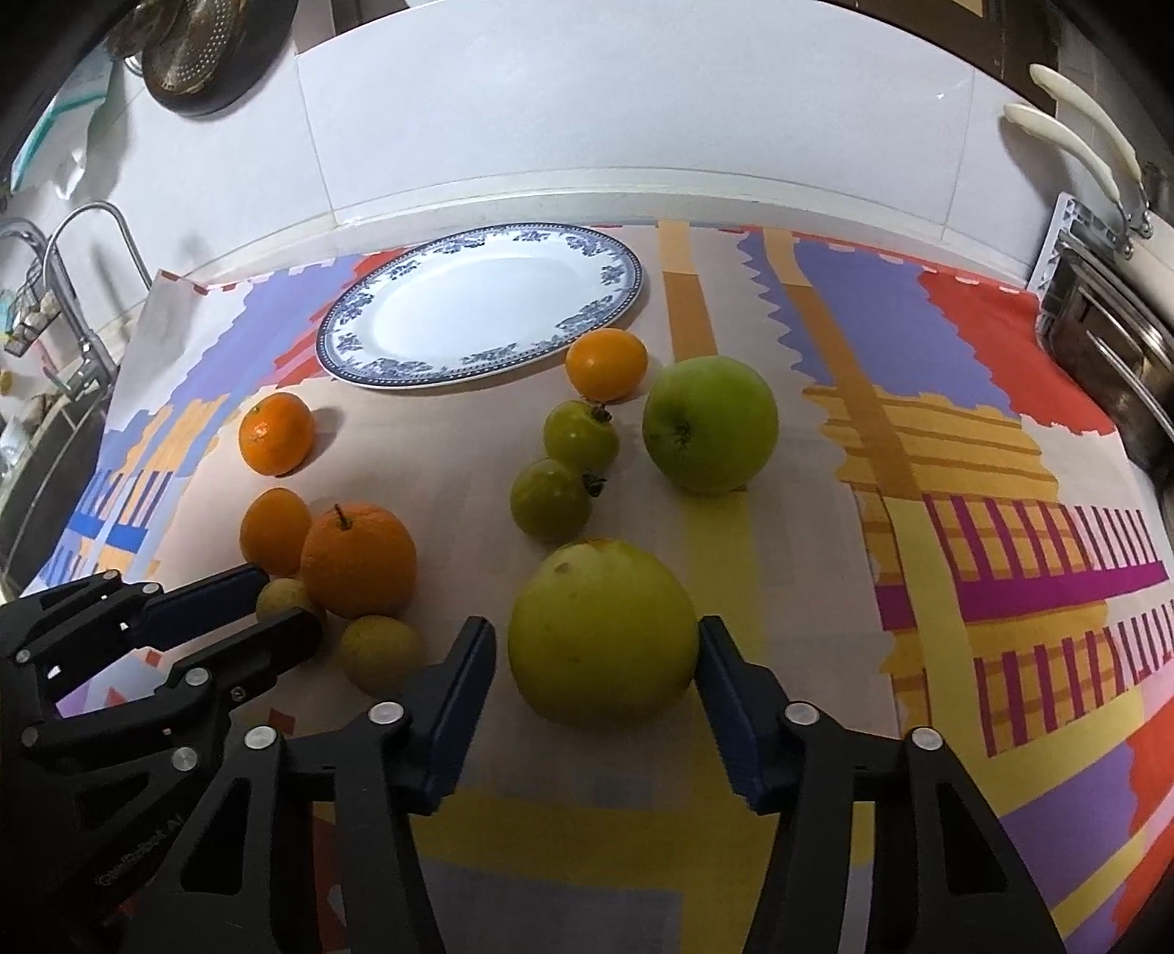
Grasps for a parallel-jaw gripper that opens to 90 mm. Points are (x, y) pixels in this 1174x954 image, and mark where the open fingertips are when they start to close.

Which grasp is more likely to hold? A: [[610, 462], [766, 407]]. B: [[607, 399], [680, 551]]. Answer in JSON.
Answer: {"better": "A", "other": "slips"}

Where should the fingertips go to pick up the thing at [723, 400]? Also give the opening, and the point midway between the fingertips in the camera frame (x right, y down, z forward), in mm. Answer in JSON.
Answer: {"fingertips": [[641, 390], [730, 534]], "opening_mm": 75, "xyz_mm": [32, -19, 162]}

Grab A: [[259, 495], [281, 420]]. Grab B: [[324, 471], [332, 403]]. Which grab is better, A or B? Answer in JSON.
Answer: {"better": "A", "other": "slips"}

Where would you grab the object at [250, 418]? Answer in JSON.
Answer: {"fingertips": [[222, 483], [354, 412]]}

